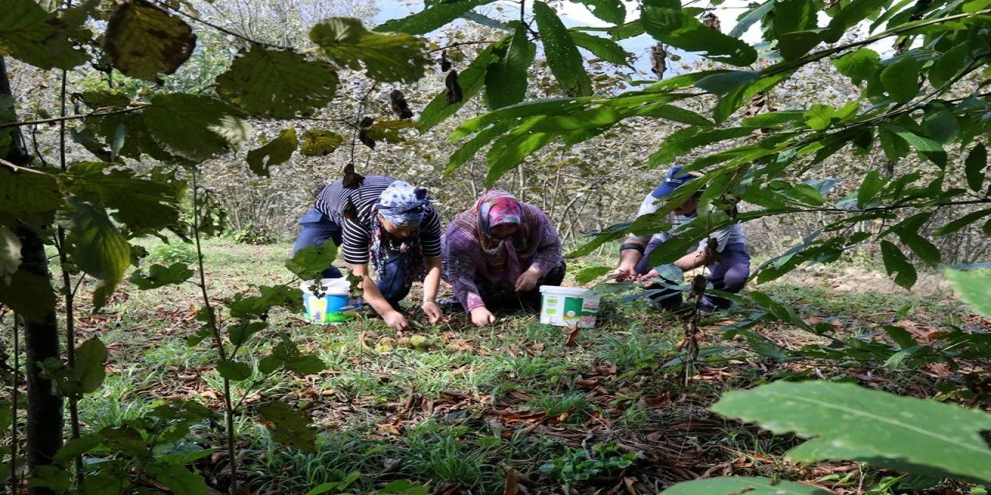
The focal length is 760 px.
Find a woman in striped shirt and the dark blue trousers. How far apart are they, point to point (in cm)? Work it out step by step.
Woman in striped shirt: at (379, 240), depth ≈ 339.8 cm
Dark blue trousers: at (334, 233), depth ≈ 363.3 cm
Difference across the image ≈ 25.8 cm
Depth difference = 363.3 - 339.8 = 23.5 cm
Straight-line distance = √(difference across the image² + depth difference²) = √(25.8² + 23.5²) = 34.9 cm
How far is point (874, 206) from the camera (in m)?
1.481
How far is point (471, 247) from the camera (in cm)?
356.1
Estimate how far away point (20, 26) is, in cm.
99.2
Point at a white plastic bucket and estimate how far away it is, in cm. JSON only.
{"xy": [568, 306], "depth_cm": 306.3}
